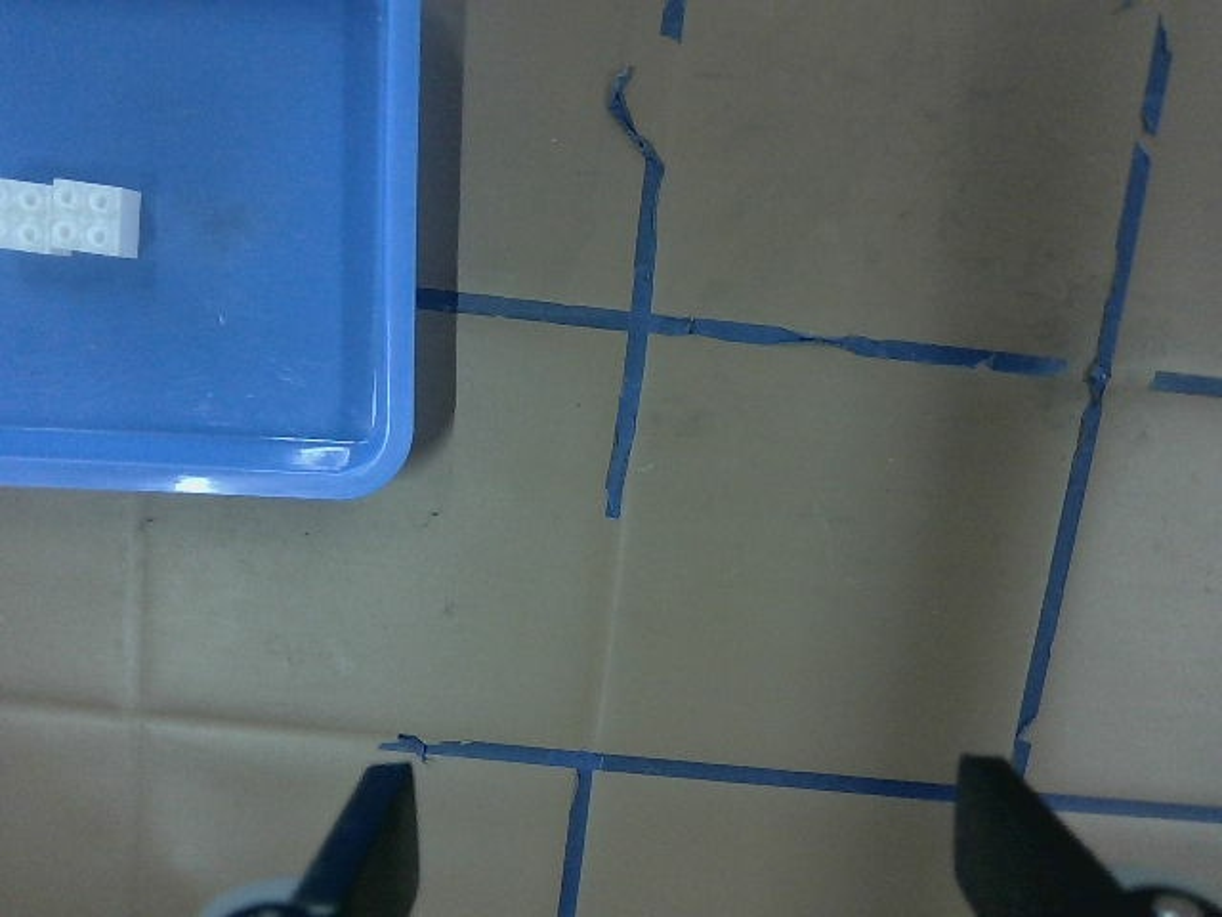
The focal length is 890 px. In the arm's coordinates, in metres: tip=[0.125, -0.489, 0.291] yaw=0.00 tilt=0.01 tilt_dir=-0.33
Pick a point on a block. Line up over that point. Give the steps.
Block: pixel (96, 218)
Where the gripper would land: (632, 503)
Error right in the picture ≈ -0.248 m
Error up in the picture ≈ 0.146 m
Picture right, in the arm's axes = (cos(yaw), sin(yaw)) = (cos(0.00), sin(0.00)) = (1.000, 0.000)
Picture up, in the arm's axes = (-sin(yaw), cos(yaw)) = (0.000, 1.000)
Move = error right · picture right + error up · picture up = -0.248 · (1.000, 0.000) + 0.146 · (0.000, 1.000) = (-0.248, 0.146) m
Goal = tip + move = (0.125, -0.489) + (-0.248, 0.146) = (-0.123, -0.343) m
Length of the move = √((-0.248)² + 0.146²) = 0.288 m
Lined up before moving (within 0.02 m)? 0.288 ≥ 0.02, so no
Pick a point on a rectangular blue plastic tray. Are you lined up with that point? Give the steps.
Rectangular blue plastic tray: pixel (235, 362)
Where the gripper would land: (632, 503)
Error right in the picture ≈ -0.197 m
Error up in the picture ≈ 0.078 m
Picture right, in the arm's axes = (cos(yaw), sin(yaw)) = (cos(0.00), sin(0.00)) = (1.000, 0.000)
Picture up, in the arm's axes = (-sin(yaw), cos(yaw)) = (0.000, 1.000)
Move = error right · picture right + error up · picture up = -0.197 · (1.000, 0.000) + 0.078 · (0.000, 1.000) = (-0.197, 0.078) m
Goal = tip + move = (0.125, -0.489) + (-0.197, 0.078) = (-0.072, -0.411) m
Length of the move = √((-0.197)² + 0.078²) = 0.212 m
Lined up (within 0.02 m)? 0.212 ≥ 0.02, so no
